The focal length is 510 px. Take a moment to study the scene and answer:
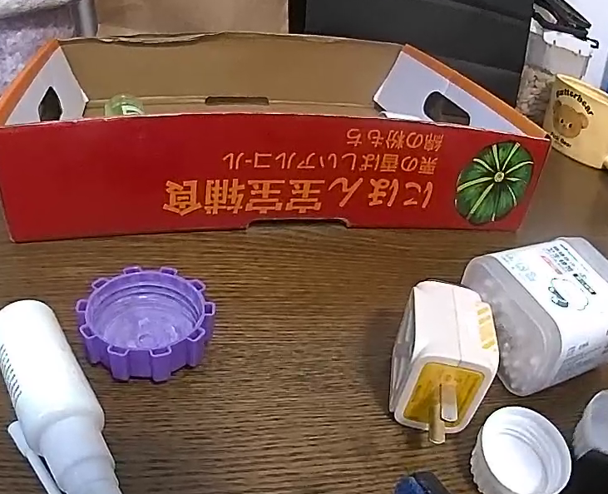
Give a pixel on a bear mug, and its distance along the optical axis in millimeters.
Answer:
[589,125], 483 millimeters

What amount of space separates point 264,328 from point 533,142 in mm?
206

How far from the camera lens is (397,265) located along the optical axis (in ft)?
0.908

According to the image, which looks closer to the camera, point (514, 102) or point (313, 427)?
point (313, 427)

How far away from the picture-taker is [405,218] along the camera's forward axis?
304mm

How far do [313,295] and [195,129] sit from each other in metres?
0.097

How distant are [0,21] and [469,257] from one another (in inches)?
17.96

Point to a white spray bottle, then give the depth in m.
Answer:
(58, 407), 0.139 m

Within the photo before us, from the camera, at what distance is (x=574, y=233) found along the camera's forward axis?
0.356 metres

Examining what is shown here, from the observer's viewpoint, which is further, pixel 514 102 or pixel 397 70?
pixel 514 102

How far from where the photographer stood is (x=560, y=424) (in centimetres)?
19.9

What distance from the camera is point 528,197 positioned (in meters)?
0.319

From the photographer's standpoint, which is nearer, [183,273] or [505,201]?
[183,273]

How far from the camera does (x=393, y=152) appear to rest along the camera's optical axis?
273 millimetres

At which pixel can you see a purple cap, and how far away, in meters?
[145, 323], 0.189 meters

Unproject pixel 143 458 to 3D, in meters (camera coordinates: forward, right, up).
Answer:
(0.156, -0.053, -0.072)

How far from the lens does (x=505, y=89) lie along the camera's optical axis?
53.2 cm

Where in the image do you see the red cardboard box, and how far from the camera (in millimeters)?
(262, 190), 268 millimeters

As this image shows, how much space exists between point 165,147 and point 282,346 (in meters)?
0.109

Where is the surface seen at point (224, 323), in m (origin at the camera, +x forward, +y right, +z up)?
(0.220, -0.035, -0.033)

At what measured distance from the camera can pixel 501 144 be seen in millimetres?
288
